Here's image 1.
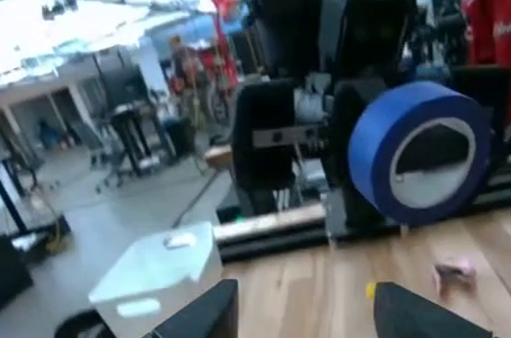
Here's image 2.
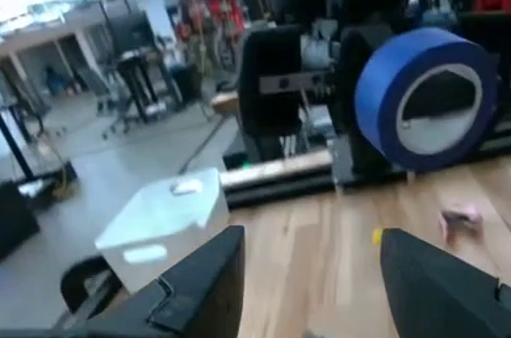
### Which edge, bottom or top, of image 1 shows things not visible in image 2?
top

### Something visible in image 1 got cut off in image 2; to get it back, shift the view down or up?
up

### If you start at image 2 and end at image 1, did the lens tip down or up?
up

